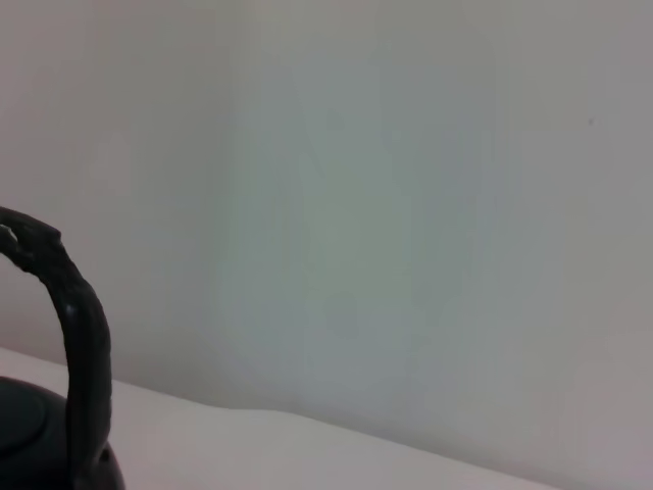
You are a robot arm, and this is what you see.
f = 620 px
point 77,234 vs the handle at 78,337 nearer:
handle at 78,337
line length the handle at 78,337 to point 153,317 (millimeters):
303
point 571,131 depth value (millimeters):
388
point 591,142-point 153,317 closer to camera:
point 591,142
